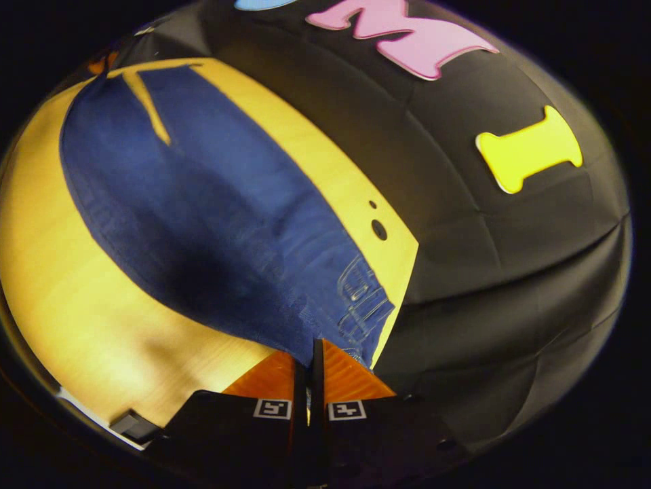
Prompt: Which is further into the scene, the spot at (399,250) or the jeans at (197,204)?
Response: spot at (399,250)

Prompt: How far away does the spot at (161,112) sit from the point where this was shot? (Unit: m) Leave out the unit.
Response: 0.217

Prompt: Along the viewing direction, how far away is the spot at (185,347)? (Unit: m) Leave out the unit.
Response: 0.141

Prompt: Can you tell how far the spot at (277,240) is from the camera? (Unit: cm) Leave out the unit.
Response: 26.0

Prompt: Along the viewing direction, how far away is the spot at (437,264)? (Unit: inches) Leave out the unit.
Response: 21.9

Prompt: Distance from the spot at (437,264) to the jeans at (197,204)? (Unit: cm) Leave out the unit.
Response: 58.9

